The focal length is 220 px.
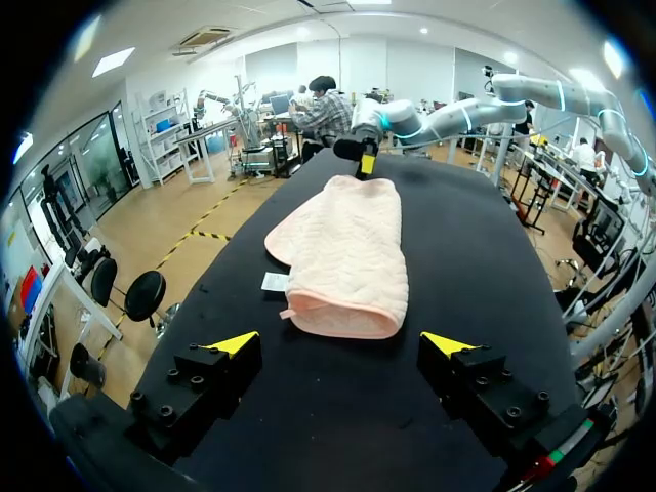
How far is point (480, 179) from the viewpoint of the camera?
2.085 feet

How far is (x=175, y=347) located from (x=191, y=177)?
3.235 metres

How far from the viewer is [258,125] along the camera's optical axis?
7.666 ft

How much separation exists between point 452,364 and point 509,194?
299.6cm

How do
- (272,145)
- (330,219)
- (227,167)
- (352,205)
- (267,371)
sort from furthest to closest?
1. (227,167)
2. (272,145)
3. (352,205)
4. (330,219)
5. (267,371)

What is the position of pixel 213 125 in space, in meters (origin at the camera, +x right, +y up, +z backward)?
(-1.778, 1.855, -2.343)

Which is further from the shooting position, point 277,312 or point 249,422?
point 277,312

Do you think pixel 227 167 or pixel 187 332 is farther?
pixel 227 167

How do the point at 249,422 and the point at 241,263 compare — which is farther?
the point at 241,263

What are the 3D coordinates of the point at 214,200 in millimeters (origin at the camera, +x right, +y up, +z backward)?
(-1377, 608, -2110)

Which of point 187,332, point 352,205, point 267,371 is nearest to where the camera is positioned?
point 267,371

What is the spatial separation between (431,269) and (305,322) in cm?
21.9

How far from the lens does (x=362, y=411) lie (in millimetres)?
192

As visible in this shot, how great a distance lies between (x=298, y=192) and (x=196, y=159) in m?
4.340

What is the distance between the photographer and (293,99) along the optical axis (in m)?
1.831

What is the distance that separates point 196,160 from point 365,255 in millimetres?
4637

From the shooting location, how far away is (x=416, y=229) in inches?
16.38

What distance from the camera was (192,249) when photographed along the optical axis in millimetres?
1549

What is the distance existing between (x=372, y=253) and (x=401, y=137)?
0.463 m

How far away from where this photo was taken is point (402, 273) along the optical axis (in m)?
0.288

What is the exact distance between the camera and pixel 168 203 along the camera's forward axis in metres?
2.205

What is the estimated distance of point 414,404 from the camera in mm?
192

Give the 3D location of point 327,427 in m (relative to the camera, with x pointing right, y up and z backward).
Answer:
(-0.011, -0.186, -0.178)
